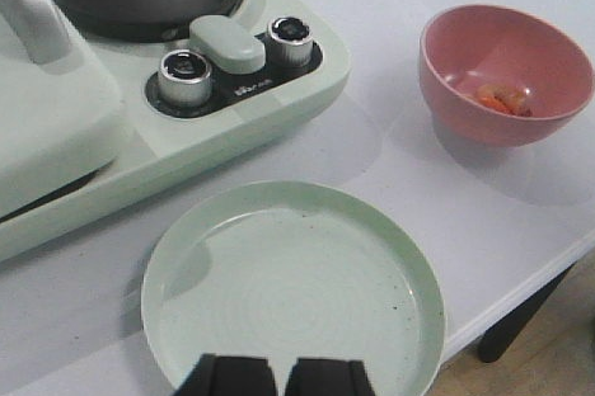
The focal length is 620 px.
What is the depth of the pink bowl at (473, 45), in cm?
47.7
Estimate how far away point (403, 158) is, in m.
0.487
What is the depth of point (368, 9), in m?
0.591
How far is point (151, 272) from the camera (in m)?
0.377
